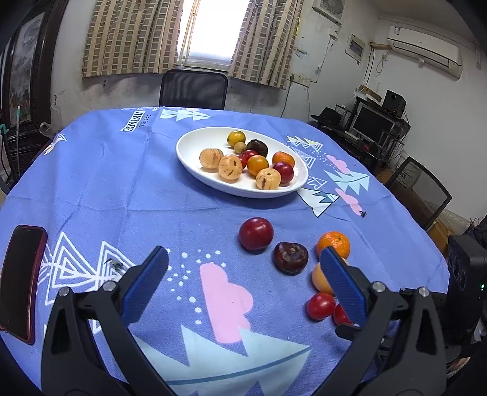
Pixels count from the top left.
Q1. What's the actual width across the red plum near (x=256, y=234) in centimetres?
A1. 4.1 cm

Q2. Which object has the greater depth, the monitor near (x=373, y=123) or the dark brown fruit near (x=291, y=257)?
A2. The monitor

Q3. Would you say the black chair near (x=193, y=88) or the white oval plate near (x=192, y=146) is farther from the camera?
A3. The black chair

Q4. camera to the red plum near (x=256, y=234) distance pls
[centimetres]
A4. 20.4 cm

